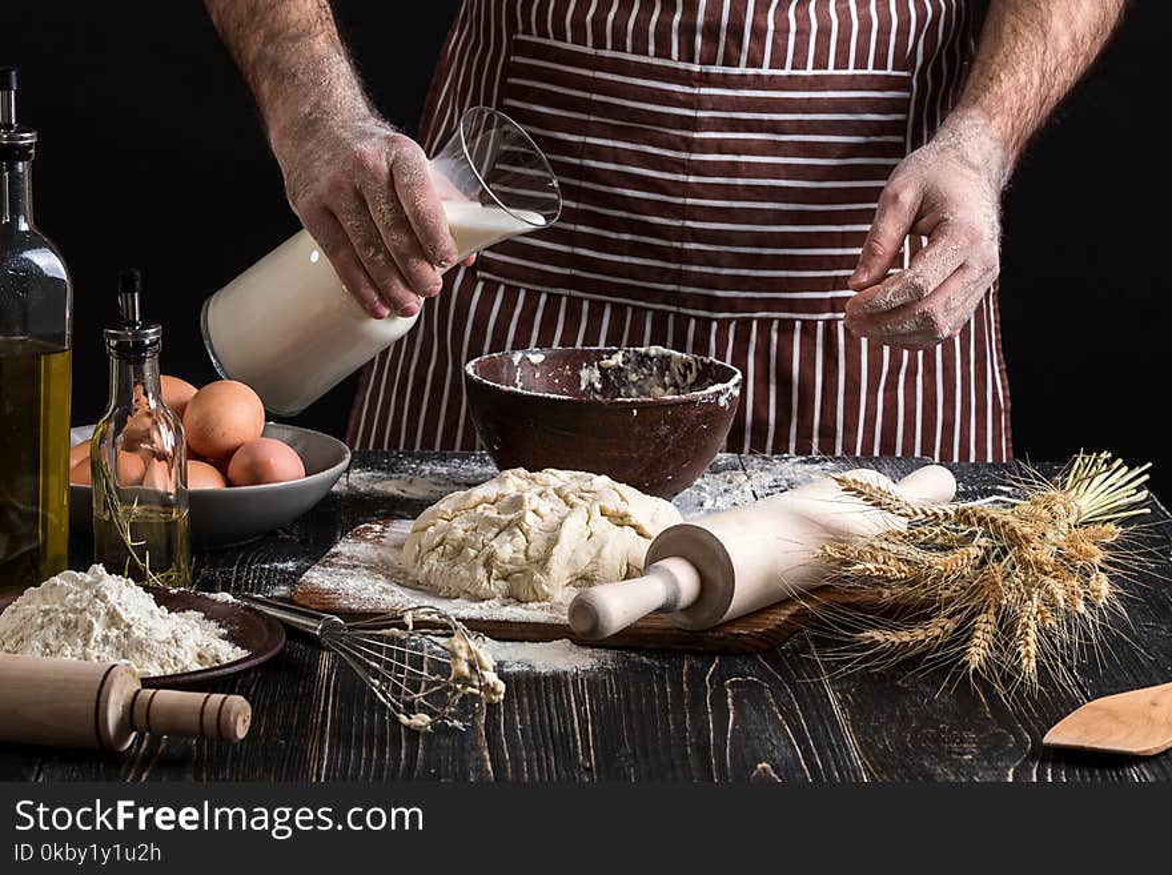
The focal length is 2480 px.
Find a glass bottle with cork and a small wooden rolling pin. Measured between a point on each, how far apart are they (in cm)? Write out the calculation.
Glass bottle with cork: pixel (140, 457), depth: about 151.6 cm
Small wooden rolling pin: pixel (746, 556), depth: about 145.9 cm
Difference in the image plane: about 37.2 cm
Depth difference = 151.6 - 145.9 = 5.7 cm
Straight-line distance = sqrt(difference in the image plane^2 + depth difference^2) = sqrt(37.2^2 + 5.7^2) = 37.6 cm
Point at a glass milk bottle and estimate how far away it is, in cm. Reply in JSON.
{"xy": [316, 309], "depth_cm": 169.9}
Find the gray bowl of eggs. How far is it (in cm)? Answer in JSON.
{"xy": [229, 465], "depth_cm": 164.6}
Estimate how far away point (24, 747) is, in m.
1.302
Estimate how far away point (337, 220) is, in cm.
168.7
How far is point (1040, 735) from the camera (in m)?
1.352
